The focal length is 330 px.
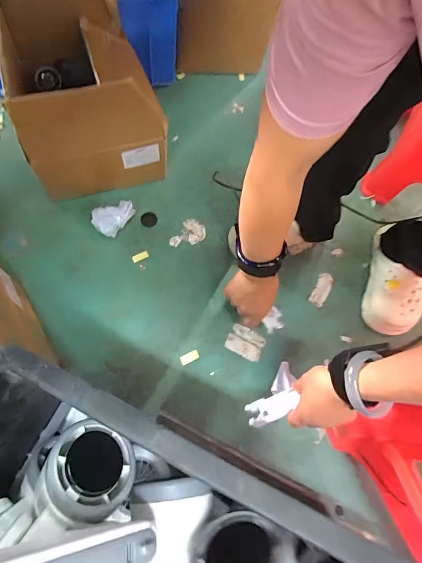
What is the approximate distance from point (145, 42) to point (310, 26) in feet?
2.66

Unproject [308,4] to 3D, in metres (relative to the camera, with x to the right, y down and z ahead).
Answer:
(0.052, -0.151, 0.168)

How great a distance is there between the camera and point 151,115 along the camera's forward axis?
23.80 inches

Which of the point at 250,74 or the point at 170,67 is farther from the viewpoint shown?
the point at 250,74

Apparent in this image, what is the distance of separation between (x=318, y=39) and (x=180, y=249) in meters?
0.56

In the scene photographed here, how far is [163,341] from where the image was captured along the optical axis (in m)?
0.65

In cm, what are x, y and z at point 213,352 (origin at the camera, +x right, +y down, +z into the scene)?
(0.1, 13.4, 65.4)

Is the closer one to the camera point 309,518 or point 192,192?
point 309,518

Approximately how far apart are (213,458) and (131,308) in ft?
1.57

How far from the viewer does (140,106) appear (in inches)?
22.60

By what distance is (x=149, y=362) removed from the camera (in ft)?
2.06

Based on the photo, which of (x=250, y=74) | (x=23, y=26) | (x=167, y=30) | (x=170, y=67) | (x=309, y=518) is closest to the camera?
(x=309, y=518)

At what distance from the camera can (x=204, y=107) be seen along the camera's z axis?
92.8cm

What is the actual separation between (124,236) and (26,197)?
0.27 metres

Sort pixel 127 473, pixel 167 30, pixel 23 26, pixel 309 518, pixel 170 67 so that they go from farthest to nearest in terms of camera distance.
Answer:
1. pixel 170 67
2. pixel 167 30
3. pixel 23 26
4. pixel 127 473
5. pixel 309 518

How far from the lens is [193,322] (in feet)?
2.19

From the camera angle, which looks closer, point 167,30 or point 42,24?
point 42,24

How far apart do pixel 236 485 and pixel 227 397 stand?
433mm

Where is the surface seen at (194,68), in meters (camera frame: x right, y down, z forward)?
(-0.051, -0.649, 0.926)

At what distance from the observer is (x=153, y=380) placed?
2.014 feet

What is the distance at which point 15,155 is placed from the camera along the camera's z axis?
0.71m

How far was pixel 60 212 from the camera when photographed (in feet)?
2.44

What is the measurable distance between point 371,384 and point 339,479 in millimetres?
325
